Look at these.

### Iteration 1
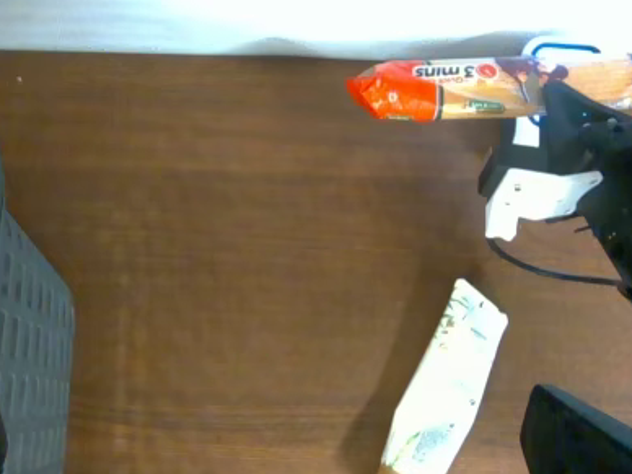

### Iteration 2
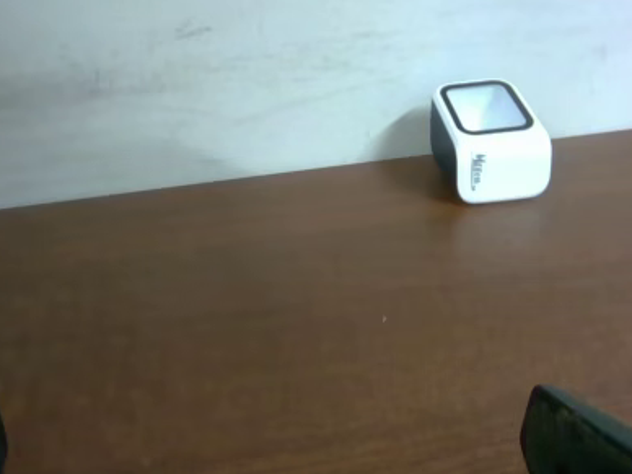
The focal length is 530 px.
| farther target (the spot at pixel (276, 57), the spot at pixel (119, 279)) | spot at pixel (276, 57) |
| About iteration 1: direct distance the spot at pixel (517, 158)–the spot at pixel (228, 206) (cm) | 29.2 |
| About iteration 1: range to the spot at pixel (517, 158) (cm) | 41.4 |
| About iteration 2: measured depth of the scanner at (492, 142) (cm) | 51.8 |
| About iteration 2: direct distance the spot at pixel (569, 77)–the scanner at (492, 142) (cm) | 20.1 |
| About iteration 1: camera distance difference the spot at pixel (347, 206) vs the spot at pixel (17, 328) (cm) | 24.3 |
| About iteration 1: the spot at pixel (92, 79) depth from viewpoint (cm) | 60.4 |
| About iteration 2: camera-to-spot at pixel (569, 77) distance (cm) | 64.1 |
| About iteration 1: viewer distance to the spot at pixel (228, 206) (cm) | 56.9 |
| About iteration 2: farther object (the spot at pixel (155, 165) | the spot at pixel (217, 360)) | spot at pixel (155, 165) |
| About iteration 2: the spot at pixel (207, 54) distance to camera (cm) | 56.5 |
